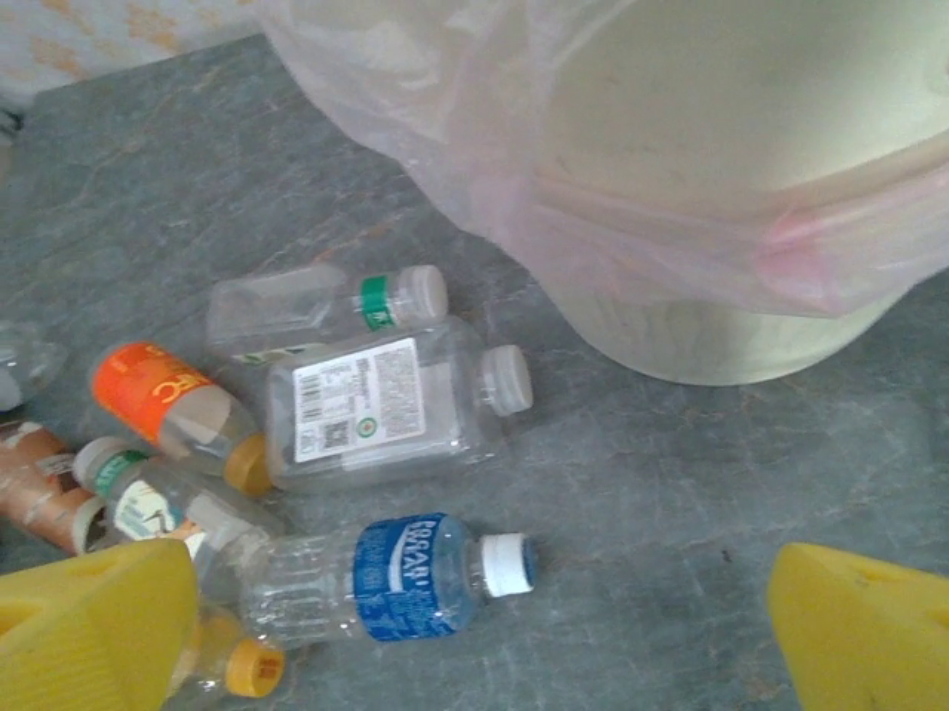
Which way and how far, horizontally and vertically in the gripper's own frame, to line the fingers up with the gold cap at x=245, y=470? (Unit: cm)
Shift 15.1 cm left and 15.9 cm down.

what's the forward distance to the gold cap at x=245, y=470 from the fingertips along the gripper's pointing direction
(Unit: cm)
Something like 23.1 cm.

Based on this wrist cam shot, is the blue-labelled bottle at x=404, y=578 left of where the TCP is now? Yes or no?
Yes.

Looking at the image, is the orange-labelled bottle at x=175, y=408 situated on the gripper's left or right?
left

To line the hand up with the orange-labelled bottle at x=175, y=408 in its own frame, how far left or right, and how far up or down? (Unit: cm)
You'd move 20.6 cm left and 13.2 cm down.

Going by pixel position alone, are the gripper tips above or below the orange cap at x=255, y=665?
The gripper tips appear above the orange cap at x=255, y=665 in the shot.

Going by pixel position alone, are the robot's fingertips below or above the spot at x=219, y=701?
In the image, the robot's fingertips are above the spot at x=219, y=701.

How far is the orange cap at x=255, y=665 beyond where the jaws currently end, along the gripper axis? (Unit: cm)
Something like 14.8 cm.

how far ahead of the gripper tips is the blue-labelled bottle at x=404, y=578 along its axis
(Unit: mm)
About 143 mm, forward only.

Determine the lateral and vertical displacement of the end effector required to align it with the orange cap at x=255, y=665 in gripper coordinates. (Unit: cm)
You'd move 12.9 cm left and 23.3 cm down.

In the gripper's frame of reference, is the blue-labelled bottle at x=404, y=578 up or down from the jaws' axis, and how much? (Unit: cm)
Move the gripper 15.8 cm down.

